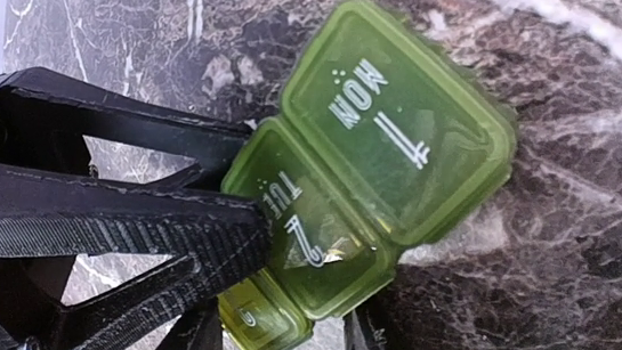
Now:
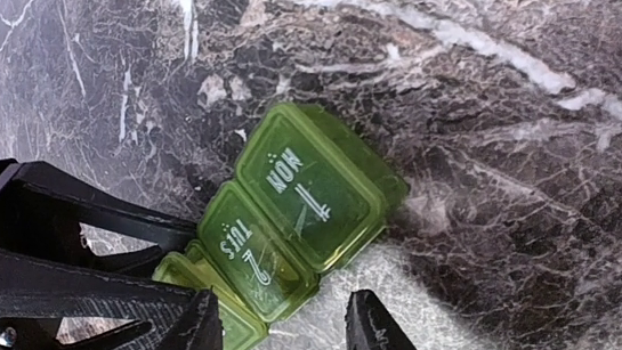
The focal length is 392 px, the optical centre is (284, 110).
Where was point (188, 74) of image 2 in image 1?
[192, 56]
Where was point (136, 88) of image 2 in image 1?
[137, 74]
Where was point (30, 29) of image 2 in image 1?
[36, 17]
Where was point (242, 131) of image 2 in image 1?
[252, 121]
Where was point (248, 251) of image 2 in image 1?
moved
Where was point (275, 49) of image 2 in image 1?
[291, 22]
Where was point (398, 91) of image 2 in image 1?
hidden
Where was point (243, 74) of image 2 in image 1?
[253, 54]
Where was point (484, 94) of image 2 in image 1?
[555, 73]
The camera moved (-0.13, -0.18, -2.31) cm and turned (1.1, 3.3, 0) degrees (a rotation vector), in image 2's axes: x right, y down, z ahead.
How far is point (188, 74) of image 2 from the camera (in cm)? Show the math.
Match in image 1: (192, 56)
Lens distortion: small
Corrected for the turn = (192, 56) rotated by (-1.1, -3.3, 0) degrees = (168, 63)
Shift in x = 168 - 188 = -20 px
Pixels from centre = 168 - 284 = -116 px
Depth = (focal length × move right - pixels from centre × move ahead) / shift = (392 × (-0.13) - (-116) × (-2.31)) / (-20) = (-50.96 - 267.96) / (-20) = -318.92 / (-20) = 15.9 cm
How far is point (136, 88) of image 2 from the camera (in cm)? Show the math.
Match in image 1: (137, 74)
Lens distortion: too large to triangulate
Estimated depth ≈ 18.5 cm
